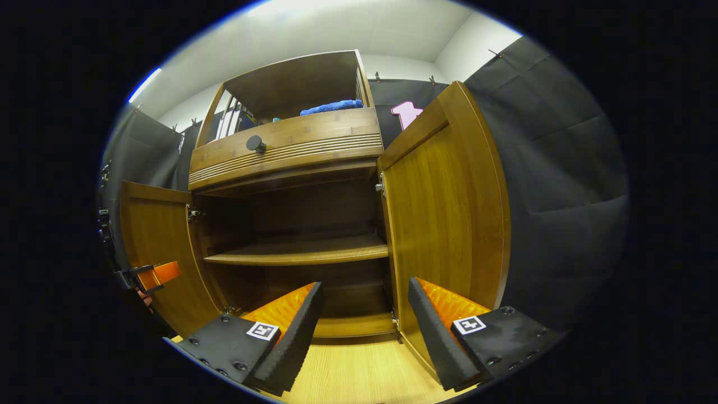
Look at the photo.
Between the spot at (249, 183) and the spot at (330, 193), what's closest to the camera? the spot at (249, 183)
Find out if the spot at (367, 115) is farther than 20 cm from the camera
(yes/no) yes
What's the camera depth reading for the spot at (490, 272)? 9.8 cm
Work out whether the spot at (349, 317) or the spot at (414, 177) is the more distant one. the spot at (349, 317)
